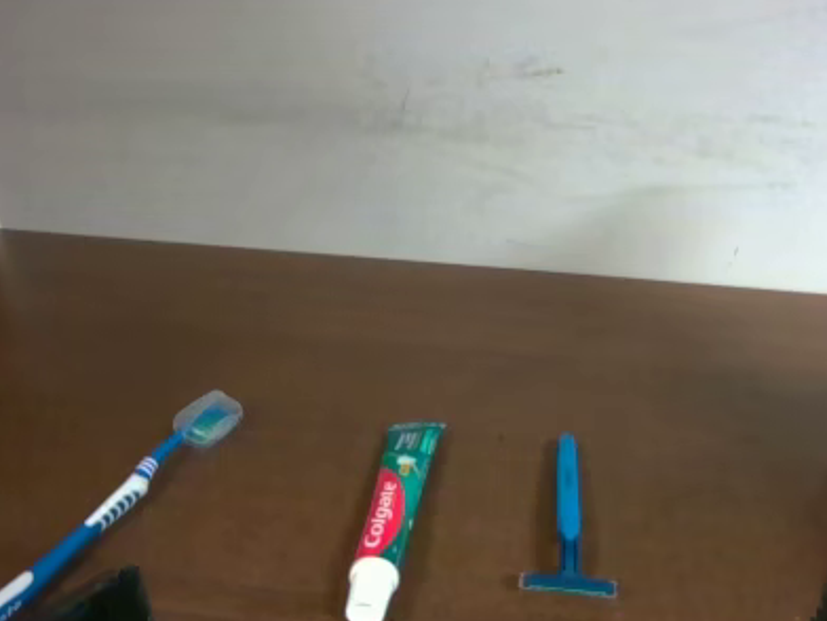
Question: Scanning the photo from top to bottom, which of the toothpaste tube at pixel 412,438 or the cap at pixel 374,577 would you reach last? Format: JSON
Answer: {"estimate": "the cap"}

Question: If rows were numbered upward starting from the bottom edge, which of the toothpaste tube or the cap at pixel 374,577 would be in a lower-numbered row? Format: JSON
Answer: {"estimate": "the cap"}

